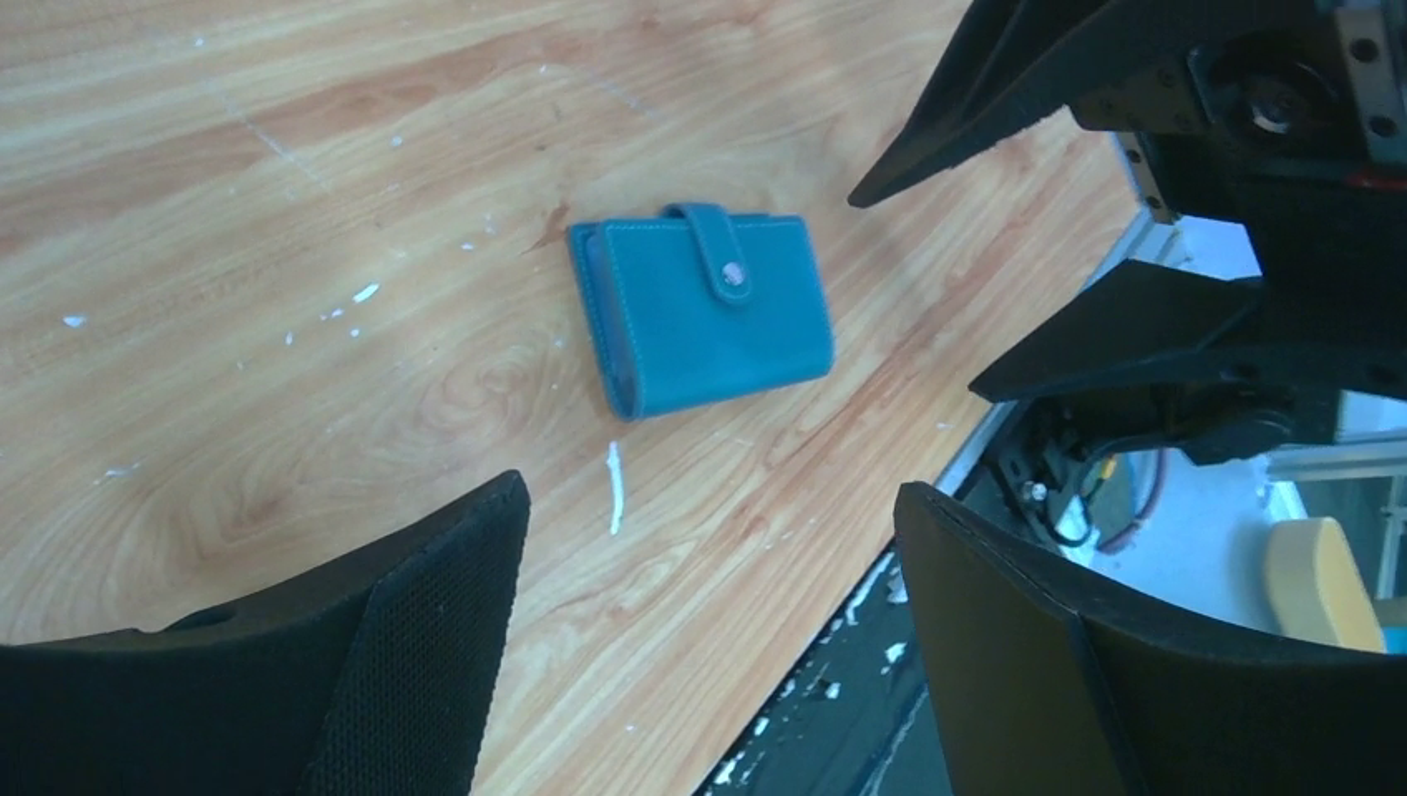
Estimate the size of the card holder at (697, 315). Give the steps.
Actual size ≈ 7.9 cm
Opposite edges: (681, 205), (727, 398)
Apparent size = √((727 − 681)² + (398 − 205)²) = 198 px
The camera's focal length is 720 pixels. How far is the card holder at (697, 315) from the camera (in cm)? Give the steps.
Distance from the camera = focal length × actual size ÷ apparent size = 720 × 7.9 ÷ 198 = 28.7 cm
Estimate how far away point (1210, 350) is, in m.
0.216
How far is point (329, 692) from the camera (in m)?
0.075
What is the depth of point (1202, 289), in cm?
23.4
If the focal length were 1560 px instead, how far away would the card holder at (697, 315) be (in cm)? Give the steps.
Distance from the camera = focal length × actual size ÷ apparent size = 1560 × 7.9 ÷ 198 = 62.2 cm
